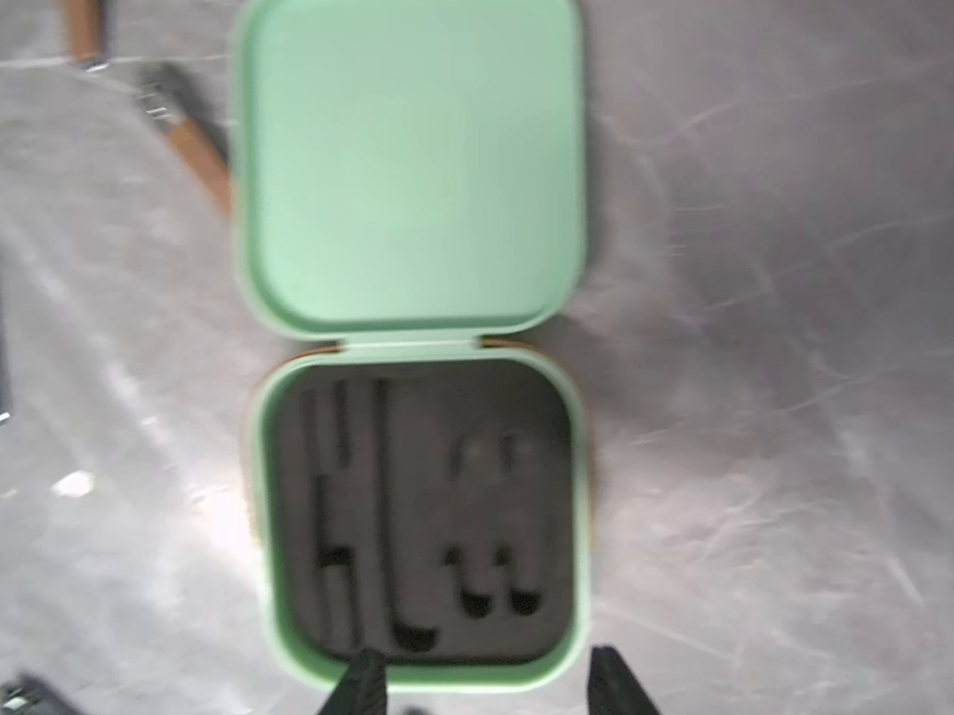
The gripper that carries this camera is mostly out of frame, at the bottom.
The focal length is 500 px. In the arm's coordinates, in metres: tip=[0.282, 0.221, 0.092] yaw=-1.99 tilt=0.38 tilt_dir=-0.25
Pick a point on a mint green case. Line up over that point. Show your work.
Mint green case: at (417, 154)
Going straight down, the gripper lands at: (477, 536)
Error right in the picture ~ -0.021 m
Error up in the picture ~ 0.119 m
Picture right, in the arm's axes = (cos(yaw), sin(yaw)) = (cos(-1.99), sin(-1.99)) = (-0.407, -0.913)
Picture up, in the arm's axes = (-sin(yaw), cos(yaw)) = (0.913, -0.407)
Move = error right * picture right + error up * picture up = -0.021 * (-0.407, -0.913) + 0.119 * (0.913, -0.407) = (0.117, -0.029) m
New position = tip + move = (0.282, 0.221) + (0.117, -0.029) = (0.399, 0.192) m
Length of the move = sqrt(0.117**2 + (-0.029)**2) = 0.121 m
Lined up already (within 0.02 m)? 0.121 >= 0.02, so no
